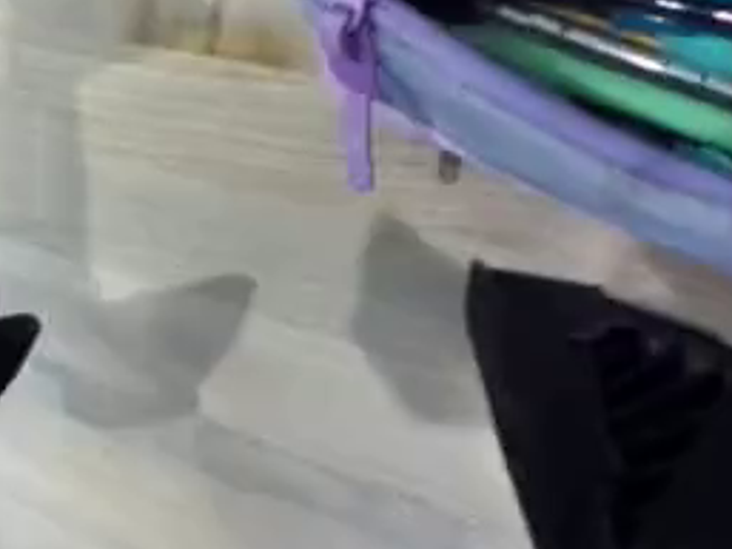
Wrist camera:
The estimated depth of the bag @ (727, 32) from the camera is 28.9 centimetres.
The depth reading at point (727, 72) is 29.4 centimetres.
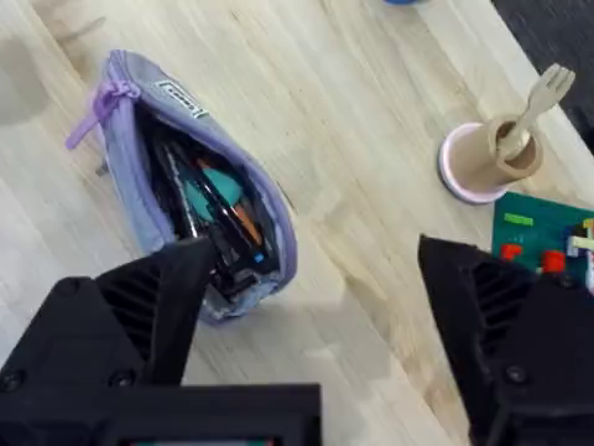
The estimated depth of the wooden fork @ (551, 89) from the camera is 36.3 centimetres.
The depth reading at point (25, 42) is 38.0 centimetres.
